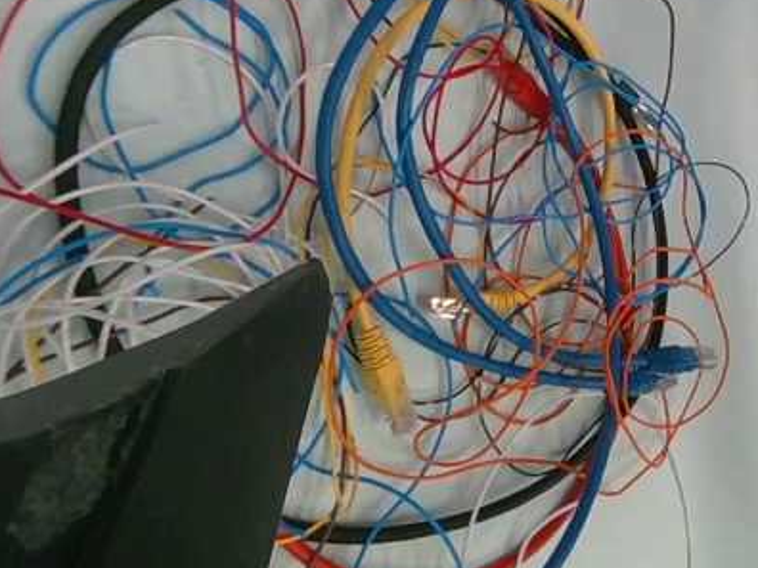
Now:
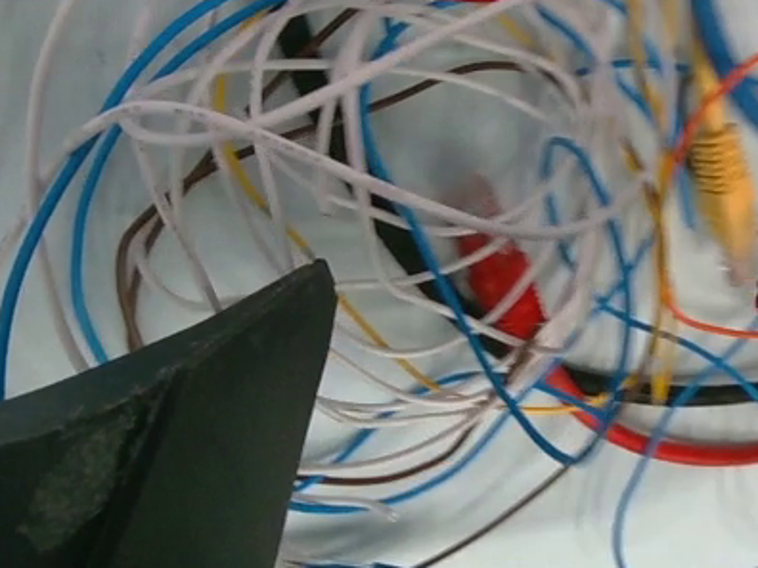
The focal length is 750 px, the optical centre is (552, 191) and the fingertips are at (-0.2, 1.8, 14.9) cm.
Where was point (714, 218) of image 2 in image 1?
[375, 388]
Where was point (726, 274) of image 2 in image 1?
[391, 428]
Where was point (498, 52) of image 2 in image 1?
[221, 286]
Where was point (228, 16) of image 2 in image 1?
[44, 272]
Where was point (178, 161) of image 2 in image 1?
[3, 363]
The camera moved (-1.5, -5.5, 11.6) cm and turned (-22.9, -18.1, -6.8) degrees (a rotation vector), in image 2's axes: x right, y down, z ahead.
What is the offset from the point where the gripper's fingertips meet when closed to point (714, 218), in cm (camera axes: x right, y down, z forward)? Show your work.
Same point in image 1: (375, 388)
Lens distortion: small
With the camera's turn undone = (375, 388) rotated by (22.9, 18.1, 6.8) degrees = (616, 73)
Shift in y = 73 − 218 = -145 px
Pixels from centre = 73 − 191 = -118 px
Depth = (focal length × move down − pixels from centre × move ahead) / shift = (750 × (-5.5) − (-118) × 11.6) / (-145) = (-4125 − (-1368.8)) / (-145) = -2756.2 / (-145) = 19.0 cm
Right of the camera = (x − centre x) × depth / focal length = (714 − 552) × 19.0 / 750 = 4.1 cm
Down from the camera = (y − centre y) × depth / focal length = (218 − 191) × 19.0 / 750 = 0.7 cm
From the fingertips = (right, down, depth) − fingertips = (4.1, 0.7, 19.0) − (-0.2, 1.8, 14.9) = (4.3, -1.1, 4.1) cm
Would the fingertips close on that exact spot? no
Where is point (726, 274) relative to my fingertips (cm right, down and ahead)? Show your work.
Same point in image 1: (391, 428)
Lens distortion: small
With the camera's turn undone = (391, 428) rotated by (22.9, 18.1, 6.8) degrees = (627, 112)
Shift in y = 112 − 274 = -162 px
Pixels from centre = 112 − 191 = -79 px
Depth = (focal length × move down − pixels from centre × move ahead) / shift = (750 × (-5.5) − (-79) × 11.6) / (-162) = (-4125 − (-916.4)) / (-162) = -3208.6 / (-162) = 19.8 cm
Right of the camera = (x − centre x) × depth / focal length = (726 − 552) × 19.8 / 750 = 4.6 cm
Down from the camera = (y − centre y) × depth / focal length = (274 − 191) × 19.8 / 750 = 2.2 cm
From the fingertips = (right, down, depth) − fingertips = (4.6, 2.2, 19.8) − (-0.2, 1.8, 14.9) = (4.8, 0.4, 4.9) cm
Would the fingertips close on that exact spot? no
